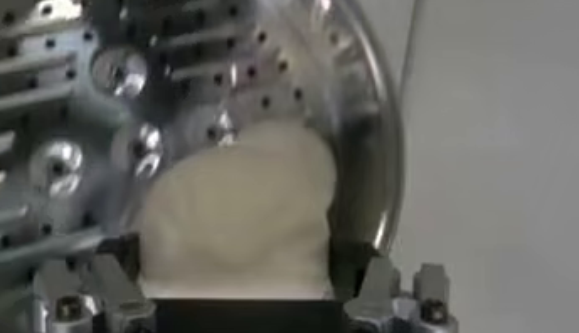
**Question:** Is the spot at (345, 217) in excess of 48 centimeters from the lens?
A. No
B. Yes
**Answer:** A. No

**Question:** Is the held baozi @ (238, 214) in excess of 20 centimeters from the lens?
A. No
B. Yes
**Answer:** B. Yes

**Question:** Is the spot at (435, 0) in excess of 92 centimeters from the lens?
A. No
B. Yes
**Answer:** A. No

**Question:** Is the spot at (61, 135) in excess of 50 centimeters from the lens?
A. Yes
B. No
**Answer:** B. No

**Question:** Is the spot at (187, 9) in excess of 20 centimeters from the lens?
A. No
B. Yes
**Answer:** B. Yes

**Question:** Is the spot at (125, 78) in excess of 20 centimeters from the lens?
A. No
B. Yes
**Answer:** B. Yes

